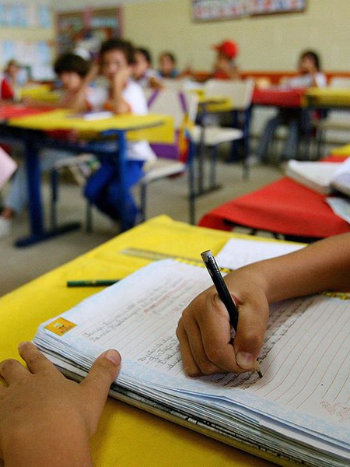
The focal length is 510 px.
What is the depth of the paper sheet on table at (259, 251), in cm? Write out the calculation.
Edge pixels: (221, 268), (302, 244)
True size: about 13.5 cm
Size in the image = sqrt((302 - 221)^2 + (268 - 244)^2) = 84 px
Distance = focal length * true size / size in the image = 510 * 13.5 / 84 = 82.0 cm
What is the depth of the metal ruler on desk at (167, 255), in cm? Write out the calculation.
Edge pixels: (121, 251), (231, 269)
True size: about 18.2 cm
Size in the image = sqrt((231 - 121)^2 + (269 - 251)^2) = 111 px
Distance = focal length * true size / size in the image = 510 * 18.2 / 111 = 83.6 cm
